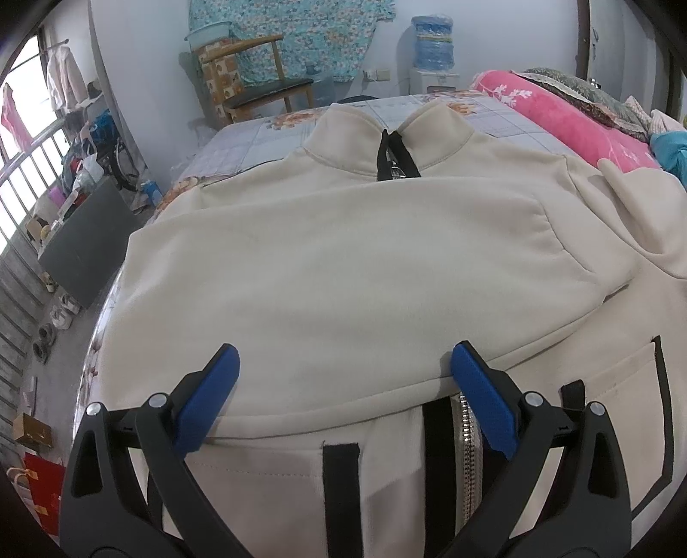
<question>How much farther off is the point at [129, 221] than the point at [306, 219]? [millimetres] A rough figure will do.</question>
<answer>784 mm</answer>
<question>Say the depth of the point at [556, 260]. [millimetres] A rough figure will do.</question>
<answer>125 mm</answer>
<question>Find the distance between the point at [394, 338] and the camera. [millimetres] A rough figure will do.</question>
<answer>119 mm</answer>
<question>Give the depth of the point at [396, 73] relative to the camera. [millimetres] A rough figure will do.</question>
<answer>1396 mm</answer>
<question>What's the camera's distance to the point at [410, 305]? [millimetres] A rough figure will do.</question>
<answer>126 mm</answer>
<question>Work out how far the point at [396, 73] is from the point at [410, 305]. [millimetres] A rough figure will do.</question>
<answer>1898 mm</answer>
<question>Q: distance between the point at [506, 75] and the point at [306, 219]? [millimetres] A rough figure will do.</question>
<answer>680 mm</answer>
